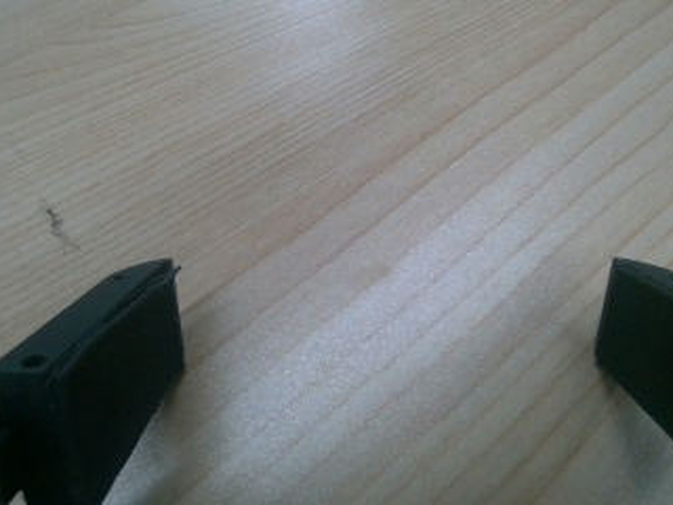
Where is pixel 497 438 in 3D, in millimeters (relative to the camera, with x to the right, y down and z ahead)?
(32, 37, 90)

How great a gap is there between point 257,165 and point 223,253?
2.7 cm

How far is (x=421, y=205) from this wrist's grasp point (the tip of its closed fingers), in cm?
2.1

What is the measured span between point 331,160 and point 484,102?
0.159 ft

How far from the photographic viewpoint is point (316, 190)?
0.116 meters

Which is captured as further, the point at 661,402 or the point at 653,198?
the point at 653,198

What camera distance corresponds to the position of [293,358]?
3.83 inches

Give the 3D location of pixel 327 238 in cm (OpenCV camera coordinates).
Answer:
(-0.2, -0.3, 11.0)

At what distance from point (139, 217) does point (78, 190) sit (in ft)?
0.064

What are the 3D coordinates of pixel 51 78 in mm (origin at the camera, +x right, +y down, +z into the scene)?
(-85, -52, 135)

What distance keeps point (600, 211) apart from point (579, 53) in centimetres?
5.7

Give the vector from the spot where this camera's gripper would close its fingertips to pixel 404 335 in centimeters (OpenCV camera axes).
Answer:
(0.4, 1.2, -1.3)

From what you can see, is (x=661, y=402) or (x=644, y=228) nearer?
(x=661, y=402)

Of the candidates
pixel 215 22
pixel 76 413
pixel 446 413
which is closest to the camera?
pixel 76 413

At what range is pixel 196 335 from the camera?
10.0 centimetres

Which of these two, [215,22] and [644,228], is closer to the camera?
[644,228]

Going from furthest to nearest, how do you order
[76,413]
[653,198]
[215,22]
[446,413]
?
[215,22], [653,198], [446,413], [76,413]

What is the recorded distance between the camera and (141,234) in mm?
111

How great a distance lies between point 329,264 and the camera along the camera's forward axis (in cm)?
10.7

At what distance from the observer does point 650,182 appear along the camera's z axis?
11.7cm

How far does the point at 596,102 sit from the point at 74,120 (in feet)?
0.487

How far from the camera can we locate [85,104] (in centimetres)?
13.1

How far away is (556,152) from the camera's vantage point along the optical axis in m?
0.121

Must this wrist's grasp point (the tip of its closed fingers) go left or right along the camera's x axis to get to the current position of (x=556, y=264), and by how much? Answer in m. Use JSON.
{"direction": "right", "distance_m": 0.040}

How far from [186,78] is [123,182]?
3.9 centimetres

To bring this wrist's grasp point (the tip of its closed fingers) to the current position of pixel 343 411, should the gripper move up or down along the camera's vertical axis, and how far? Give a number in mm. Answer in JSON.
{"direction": "down", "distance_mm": 26}

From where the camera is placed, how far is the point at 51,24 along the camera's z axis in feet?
0.480
